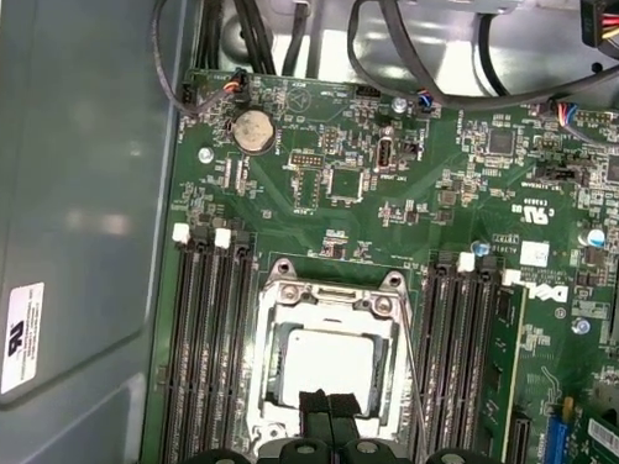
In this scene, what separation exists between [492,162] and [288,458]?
0.612 ft

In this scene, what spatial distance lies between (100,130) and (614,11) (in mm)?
212

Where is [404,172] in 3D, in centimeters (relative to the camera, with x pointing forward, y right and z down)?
(24.5, 4.7, -3.0)

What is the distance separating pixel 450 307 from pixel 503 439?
0.062 metres

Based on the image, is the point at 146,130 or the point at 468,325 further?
the point at 468,325

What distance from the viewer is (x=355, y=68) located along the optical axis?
243 mm

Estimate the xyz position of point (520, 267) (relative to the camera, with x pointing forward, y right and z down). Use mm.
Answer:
(243, 104, 17)

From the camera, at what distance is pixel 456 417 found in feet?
0.795

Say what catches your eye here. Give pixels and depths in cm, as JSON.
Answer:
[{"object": "green circuit board", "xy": [397, 194], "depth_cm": 24.5}, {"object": "cpu cover", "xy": [272, 364], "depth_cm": 24.6}]

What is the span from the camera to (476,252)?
0.773 feet

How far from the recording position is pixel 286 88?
246 millimetres

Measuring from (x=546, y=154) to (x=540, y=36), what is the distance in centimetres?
6.6

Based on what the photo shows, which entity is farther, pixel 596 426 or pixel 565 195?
pixel 565 195

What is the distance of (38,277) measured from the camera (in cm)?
14.7

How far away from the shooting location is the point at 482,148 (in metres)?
0.243

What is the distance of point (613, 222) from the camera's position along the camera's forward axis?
0.789 ft

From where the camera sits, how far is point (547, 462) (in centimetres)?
24.1

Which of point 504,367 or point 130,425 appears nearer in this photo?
point 504,367
